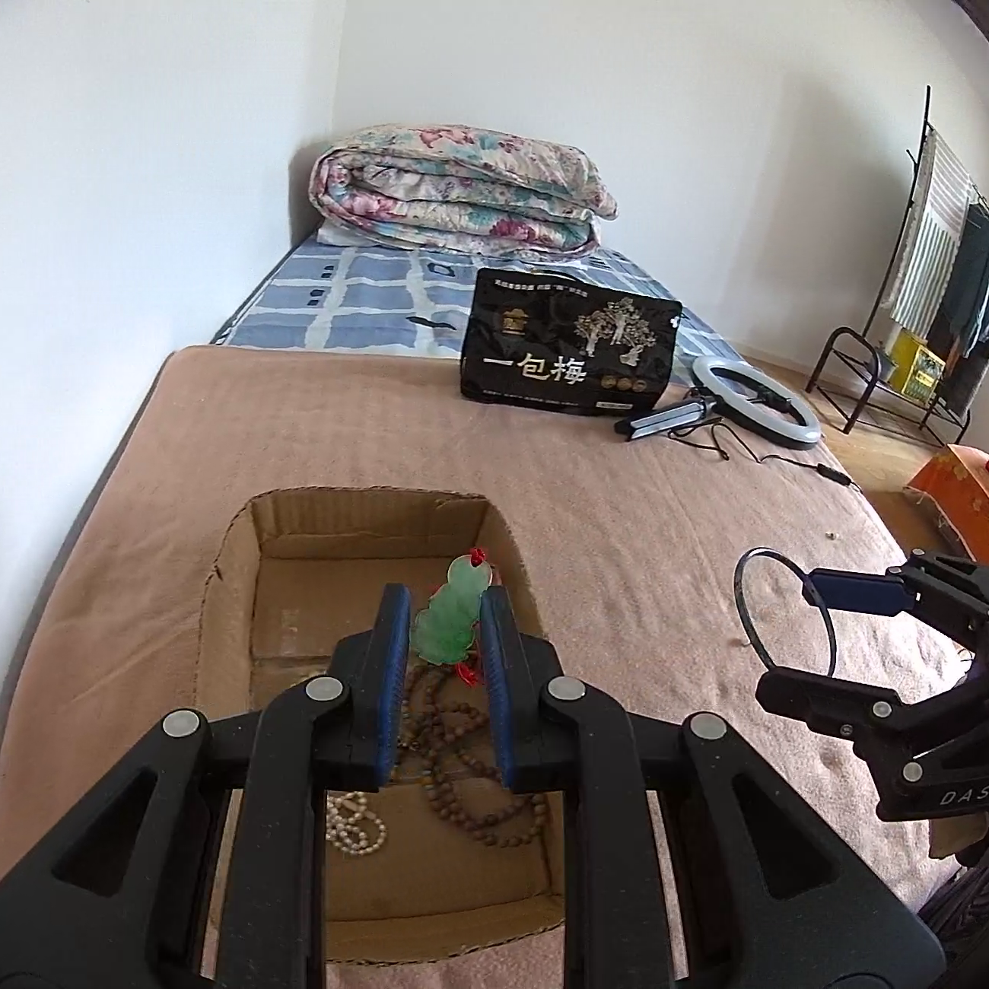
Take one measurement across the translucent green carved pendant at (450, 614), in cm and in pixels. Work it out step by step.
Actual size: about 3.3 cm
Opposite edges: (438, 666), (465, 555)
Apparent size = sqrt((465 - 438)^2 + (666 - 555)^2) = 114 px
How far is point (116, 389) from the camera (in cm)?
37.4
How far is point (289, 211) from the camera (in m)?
0.912
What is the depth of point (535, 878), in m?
0.176
